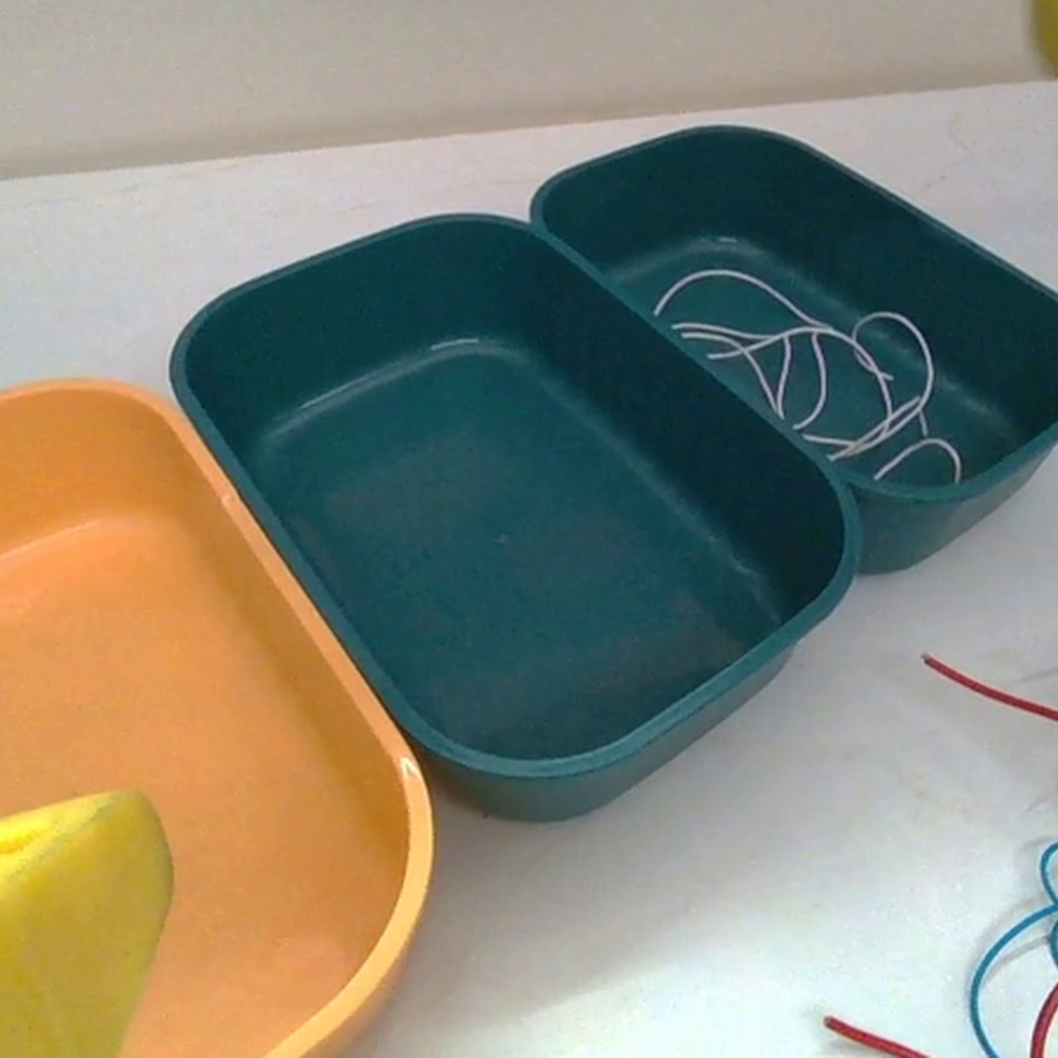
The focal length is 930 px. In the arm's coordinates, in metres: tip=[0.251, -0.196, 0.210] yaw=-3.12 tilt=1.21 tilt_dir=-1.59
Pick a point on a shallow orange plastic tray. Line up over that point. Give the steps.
Shallow orange plastic tray: pixel (85, 622)
Going straight down, the gripper lands: below the image
Offset right in the image ≈ -0.172 m
Offset up in the image ≈ 0.152 m
Image right, in the arm's axes = (cos(yaw), sin(yaw)) = (cos(-3.12), sin(-3.12)) = (-1.000, -0.022)
Image up, in the arm's axes = (-sin(yaw), cos(yaw)) = (0.022, -1.000)
Move = offset right × image right + offset up × image up = -0.172 × (-1.000, -0.022) + 0.152 × (0.022, -1.000) = (0.175, -0.148) m
Goal = tip + move = (0.251, -0.196) + (0.175, -0.148) = (0.426, -0.344) m
Distance to move = √(0.175² + (-0.148)²) = 0.229 m
Already lined up (within 0.02 m)? 0.229 ≥ 0.02, so no
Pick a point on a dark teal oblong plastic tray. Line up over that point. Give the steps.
Dark teal oblong plastic tray: pixel (566, 552)
Going straight down, the gripper lands: below the image
Offset right in the image ≈ -0.003 m
Offset up in the image ≈ 0.193 m
Image right, in the arm's axes = (cos(yaw), sin(yaw)) = (cos(-3.12), sin(-3.12)) = (-1.000, -0.022)
Image up, in the arm's axes = (-sin(yaw), cos(yaw)) = (0.022, -1.000)
Move = offset right × image right + offset up × image up = -0.003 × (-1.000, -0.022) + 0.193 × (0.022, -1.000) = (0.007, -0.193) m
Goal = tip + move = (0.251, -0.196) + (0.007, -0.193) = (0.258, -0.389) m
Distance to move = √(0.007² + (-0.193)²) = 0.193 m
Already lined up (within 0.02 m)? 0.193 ≥ 0.02, so no
